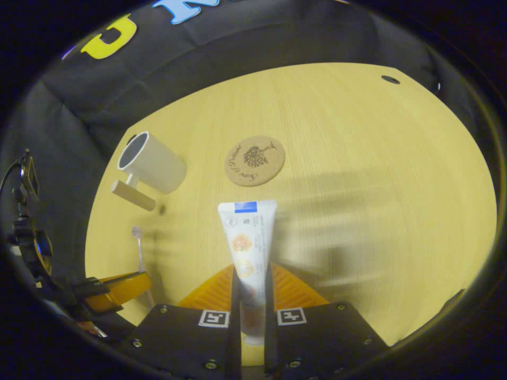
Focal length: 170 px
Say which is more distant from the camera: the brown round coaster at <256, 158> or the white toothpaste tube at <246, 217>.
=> the brown round coaster
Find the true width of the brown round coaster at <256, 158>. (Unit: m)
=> 0.088 meters
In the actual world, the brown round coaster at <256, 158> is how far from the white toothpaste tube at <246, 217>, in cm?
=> 14.6 centimeters
